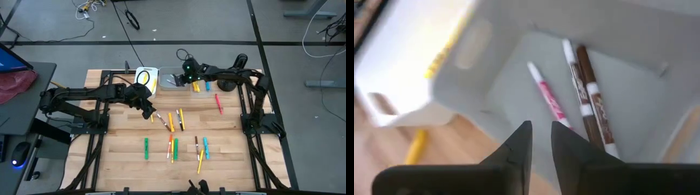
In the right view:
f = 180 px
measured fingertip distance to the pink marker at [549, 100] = 90 millimeters
